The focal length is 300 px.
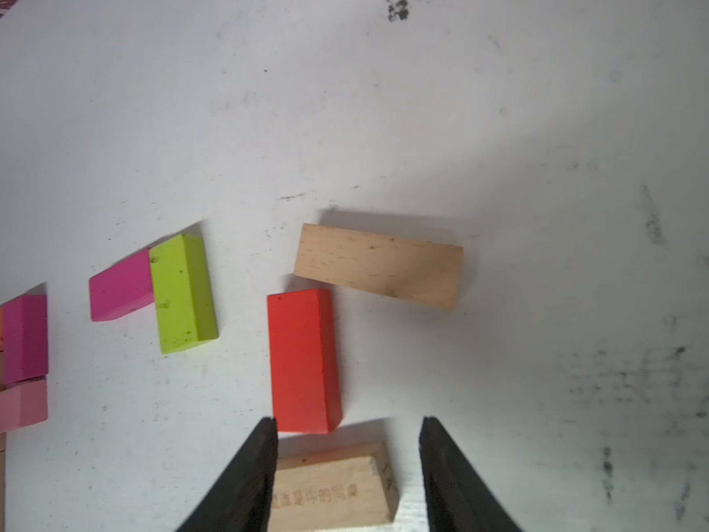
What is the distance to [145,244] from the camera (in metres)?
0.205

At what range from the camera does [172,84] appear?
8.35 inches

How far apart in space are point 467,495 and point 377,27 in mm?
190

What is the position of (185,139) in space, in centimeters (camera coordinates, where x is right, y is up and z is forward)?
(-11.6, 8.1, 20.1)

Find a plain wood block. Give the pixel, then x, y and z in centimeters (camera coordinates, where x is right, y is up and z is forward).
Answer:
(377,267), at (1.0, 0.0, 13.1)

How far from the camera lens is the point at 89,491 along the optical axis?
0.200m

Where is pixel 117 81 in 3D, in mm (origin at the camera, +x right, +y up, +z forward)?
(-192, 139, 236)

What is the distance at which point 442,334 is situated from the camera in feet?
0.435

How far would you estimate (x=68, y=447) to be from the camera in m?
0.212

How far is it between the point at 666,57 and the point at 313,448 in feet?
0.696

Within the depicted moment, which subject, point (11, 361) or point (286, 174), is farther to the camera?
point (11, 361)

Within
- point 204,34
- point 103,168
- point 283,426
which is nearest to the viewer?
point 283,426

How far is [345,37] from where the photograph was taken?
16.5 cm

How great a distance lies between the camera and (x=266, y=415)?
0.159 m

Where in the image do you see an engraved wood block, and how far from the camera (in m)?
(333,490), 0.128 m

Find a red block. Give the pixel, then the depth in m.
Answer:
[302,362], 0.139 m

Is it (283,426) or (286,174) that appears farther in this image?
(286,174)

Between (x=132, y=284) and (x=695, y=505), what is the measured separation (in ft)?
0.892

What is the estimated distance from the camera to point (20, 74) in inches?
11.66
